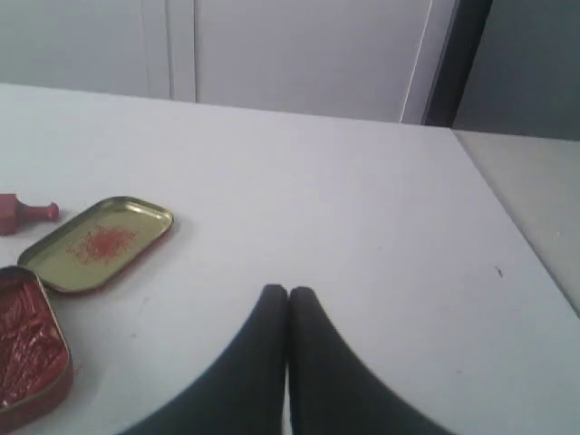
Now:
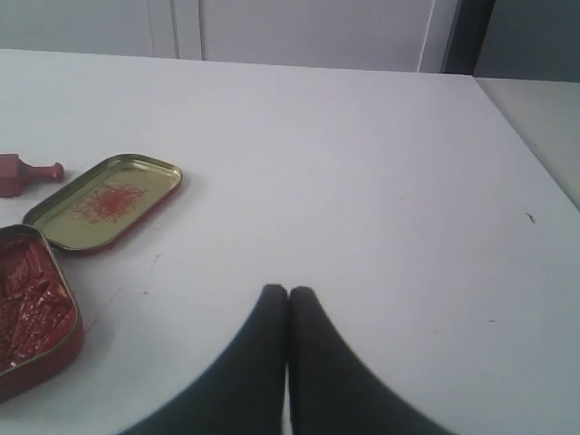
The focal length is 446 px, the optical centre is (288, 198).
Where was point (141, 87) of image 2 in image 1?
[137, 129]
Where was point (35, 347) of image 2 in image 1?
[27, 387]
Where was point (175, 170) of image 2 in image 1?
[166, 214]
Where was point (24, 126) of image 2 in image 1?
[22, 164]
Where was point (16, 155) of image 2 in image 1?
[14, 194]
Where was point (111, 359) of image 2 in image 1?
[97, 401]
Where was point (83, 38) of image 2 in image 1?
[81, 74]
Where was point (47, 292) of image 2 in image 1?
[40, 333]
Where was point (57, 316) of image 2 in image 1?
[48, 357]
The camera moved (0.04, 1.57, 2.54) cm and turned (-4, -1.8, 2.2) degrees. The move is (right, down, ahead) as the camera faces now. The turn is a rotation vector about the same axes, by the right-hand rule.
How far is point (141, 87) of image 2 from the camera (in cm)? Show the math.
Same point in image 1: (137, 129)
Lens distortion: small
With the camera's turn undone = (137, 129) rotated by (4, 1.8, -2.2) degrees = (148, 103)
Shift in y = 103 - 87 = 16 px
Pixels from centre = 103 - 198 = -95 px
Depth = (focal length × move down - pixels from centre × move ahead) / shift = (446 × 1.57 - (-95) × 2.54) / 16 = (700.22 - (-241.3)) / 16 = 941.52 / 16 = 58.8 cm
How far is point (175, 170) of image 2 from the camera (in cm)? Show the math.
Same point in image 1: (166, 214)
Lens distortion: small
With the camera's turn undone = (166, 214) rotated by (4, 1.8, -2.2) degrees = (181, 187)
Shift in y = 187 - 170 = 17 px
Pixels from centre = 187 - 198 = -11 px
Depth = (focal length × move down - pixels from centre × move ahead) / shift = (446 × 1.57 - (-11) × 2.54) / 17 = (700.22 - (-27.94)) / 17 = 728.16 / 17 = 42.8 cm
